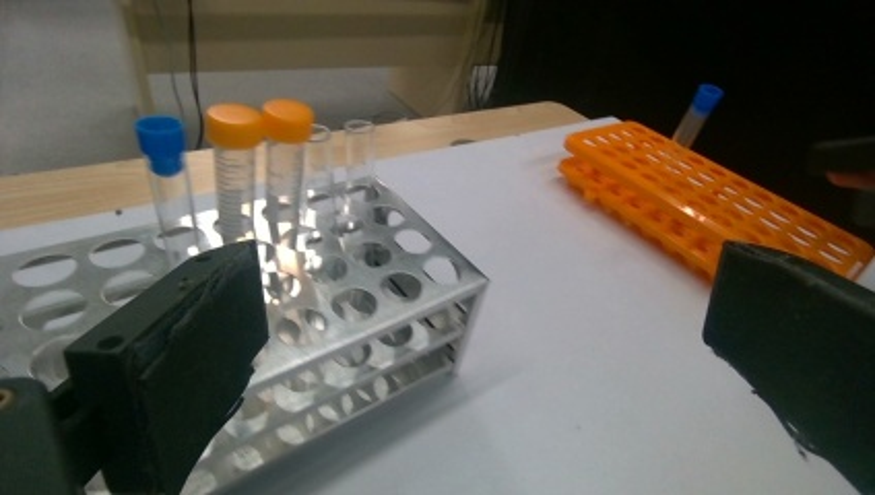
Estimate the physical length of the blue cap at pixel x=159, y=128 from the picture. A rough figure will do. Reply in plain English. Roughly 0.02 meters at its longest.
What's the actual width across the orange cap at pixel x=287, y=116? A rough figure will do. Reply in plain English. That'd be about 0.02 meters.
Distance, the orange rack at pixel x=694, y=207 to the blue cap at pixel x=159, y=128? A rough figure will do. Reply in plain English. Somewhere around 0.37 meters.
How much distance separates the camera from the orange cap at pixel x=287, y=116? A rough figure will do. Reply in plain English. About 0.18 meters.
